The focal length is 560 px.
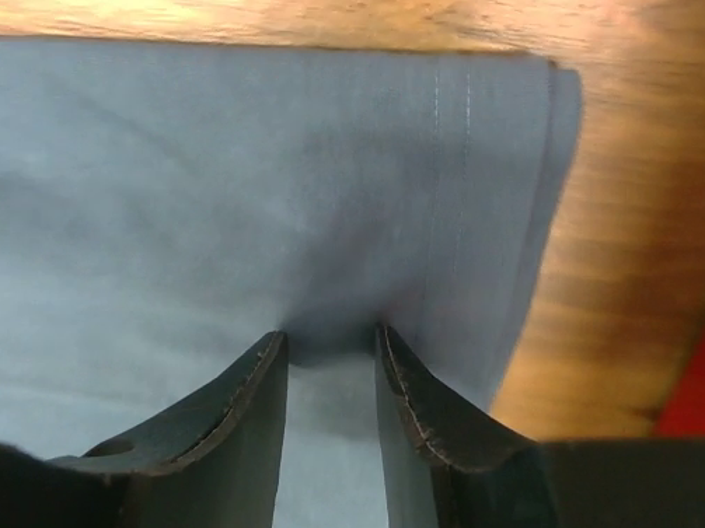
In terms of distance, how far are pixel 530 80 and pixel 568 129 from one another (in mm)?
14

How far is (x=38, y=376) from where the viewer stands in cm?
17.1

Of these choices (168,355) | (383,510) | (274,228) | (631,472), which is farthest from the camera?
(383,510)

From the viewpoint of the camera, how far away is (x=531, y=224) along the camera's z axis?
133 millimetres

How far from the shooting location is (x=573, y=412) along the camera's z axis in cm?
16.1

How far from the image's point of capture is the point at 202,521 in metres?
0.065

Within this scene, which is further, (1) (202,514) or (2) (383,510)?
(2) (383,510)

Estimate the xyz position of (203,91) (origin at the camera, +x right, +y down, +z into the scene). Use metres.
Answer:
(-0.033, -0.039, 0.124)

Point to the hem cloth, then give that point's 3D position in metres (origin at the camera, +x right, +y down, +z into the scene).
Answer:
(178, 182), at (-0.043, -0.020, 0.135)

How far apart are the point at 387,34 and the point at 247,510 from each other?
0.096 m

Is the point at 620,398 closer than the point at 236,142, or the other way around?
the point at 236,142

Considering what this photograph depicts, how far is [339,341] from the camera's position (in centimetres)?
15.5

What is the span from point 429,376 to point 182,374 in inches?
3.53

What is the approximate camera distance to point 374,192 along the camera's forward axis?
0.433 ft

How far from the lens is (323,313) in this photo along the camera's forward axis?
0.150 meters

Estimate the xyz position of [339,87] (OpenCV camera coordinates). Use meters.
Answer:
(-0.003, -0.038, 0.121)

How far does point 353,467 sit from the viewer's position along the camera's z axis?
17.8 cm

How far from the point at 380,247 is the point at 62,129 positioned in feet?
0.269
